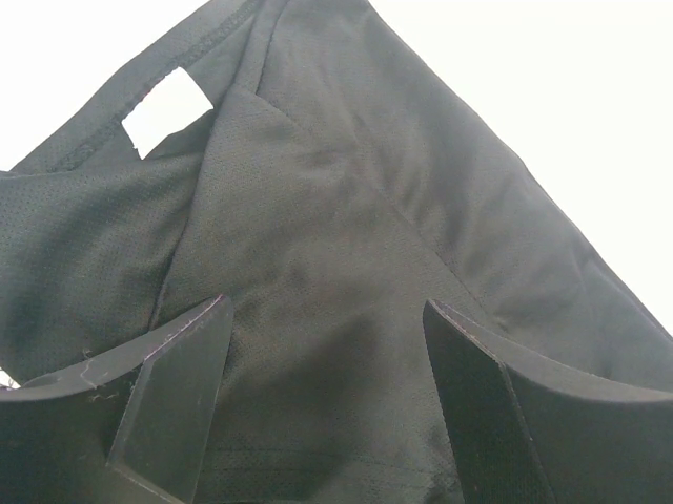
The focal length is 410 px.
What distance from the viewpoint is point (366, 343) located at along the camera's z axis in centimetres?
17.4

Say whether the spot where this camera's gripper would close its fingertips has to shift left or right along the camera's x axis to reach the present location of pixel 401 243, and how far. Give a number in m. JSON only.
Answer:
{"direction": "right", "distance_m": 0.035}

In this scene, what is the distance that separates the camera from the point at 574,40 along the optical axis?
0.882 feet

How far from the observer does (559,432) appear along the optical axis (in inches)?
2.37

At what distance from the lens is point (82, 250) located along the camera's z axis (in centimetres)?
13.7

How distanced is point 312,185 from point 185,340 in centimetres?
9.3

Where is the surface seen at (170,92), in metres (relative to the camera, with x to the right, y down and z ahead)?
(-0.060, -0.062, 0.157)

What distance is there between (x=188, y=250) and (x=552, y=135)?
0.219m

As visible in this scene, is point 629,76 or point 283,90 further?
point 629,76

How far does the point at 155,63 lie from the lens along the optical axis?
0.156 m

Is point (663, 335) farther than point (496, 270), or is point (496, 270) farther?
point (663, 335)

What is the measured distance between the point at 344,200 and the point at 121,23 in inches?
4.29

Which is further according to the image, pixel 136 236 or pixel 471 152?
pixel 471 152

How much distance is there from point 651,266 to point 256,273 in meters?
0.261

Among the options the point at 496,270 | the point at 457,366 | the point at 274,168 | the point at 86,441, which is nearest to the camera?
the point at 86,441

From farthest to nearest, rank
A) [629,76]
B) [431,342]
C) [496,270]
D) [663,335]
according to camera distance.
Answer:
1. [629,76]
2. [663,335]
3. [496,270]
4. [431,342]

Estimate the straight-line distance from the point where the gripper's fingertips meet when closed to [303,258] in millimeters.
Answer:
27

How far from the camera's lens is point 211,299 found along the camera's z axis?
139 millimetres

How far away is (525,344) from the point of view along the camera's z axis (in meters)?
0.211

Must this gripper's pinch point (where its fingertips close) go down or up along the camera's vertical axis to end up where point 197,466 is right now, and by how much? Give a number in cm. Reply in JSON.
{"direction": "down", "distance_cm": 4.0}

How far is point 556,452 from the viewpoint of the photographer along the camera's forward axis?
0.202 feet

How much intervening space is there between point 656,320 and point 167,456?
29.7 centimetres

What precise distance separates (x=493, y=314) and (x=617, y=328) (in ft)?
0.322

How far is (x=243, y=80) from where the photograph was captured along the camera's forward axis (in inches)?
6.68

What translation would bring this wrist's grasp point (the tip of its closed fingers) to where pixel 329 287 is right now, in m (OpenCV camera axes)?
(0.002, -0.005, 0.022)

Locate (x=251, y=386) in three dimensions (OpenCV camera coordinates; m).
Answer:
(-0.028, 0.049, 0.152)

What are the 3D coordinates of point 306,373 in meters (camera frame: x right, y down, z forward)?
(-0.008, 0.046, 0.161)
